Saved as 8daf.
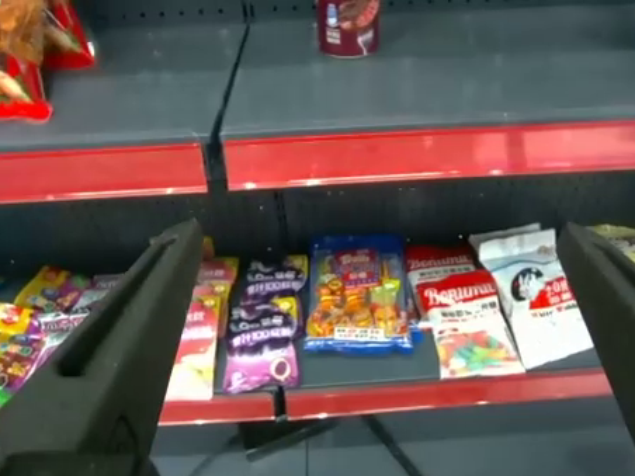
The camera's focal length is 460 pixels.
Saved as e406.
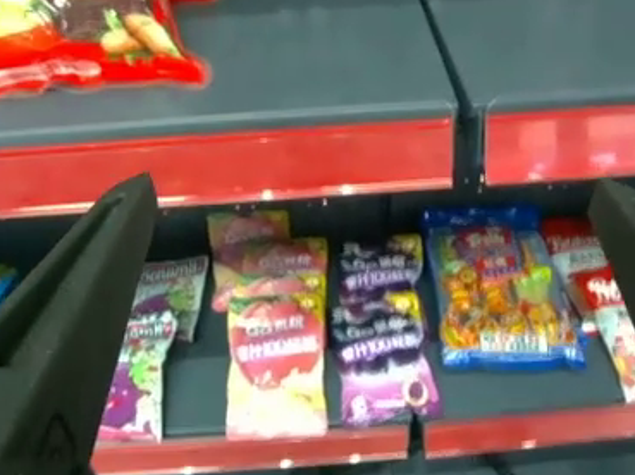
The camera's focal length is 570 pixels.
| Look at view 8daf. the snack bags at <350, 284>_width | 0.15 metres. |
